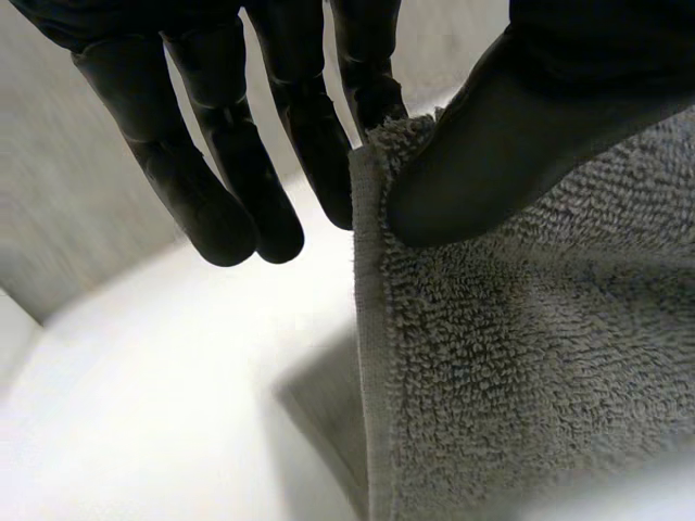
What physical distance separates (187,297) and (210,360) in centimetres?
15.4

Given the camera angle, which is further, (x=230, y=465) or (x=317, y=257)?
(x=317, y=257)

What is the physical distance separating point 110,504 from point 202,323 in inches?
6.86

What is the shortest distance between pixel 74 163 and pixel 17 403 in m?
0.317

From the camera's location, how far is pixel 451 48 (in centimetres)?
70.2

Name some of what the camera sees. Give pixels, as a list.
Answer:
- towel (520, 358)

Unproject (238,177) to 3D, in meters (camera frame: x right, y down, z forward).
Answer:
(-0.036, -0.029, 0.141)

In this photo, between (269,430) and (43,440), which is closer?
(269,430)

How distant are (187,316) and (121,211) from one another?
282 mm

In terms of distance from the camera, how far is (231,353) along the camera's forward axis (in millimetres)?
342

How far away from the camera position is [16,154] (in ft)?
1.827

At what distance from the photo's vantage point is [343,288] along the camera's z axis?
353mm

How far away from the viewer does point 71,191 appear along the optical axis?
592mm

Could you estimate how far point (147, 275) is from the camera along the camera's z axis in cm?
62.2

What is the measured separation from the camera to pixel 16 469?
342mm

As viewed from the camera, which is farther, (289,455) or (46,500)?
(46,500)

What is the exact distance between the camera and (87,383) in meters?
0.410

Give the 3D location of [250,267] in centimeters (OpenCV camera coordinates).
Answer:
(-10.9, 0.4, 47.5)
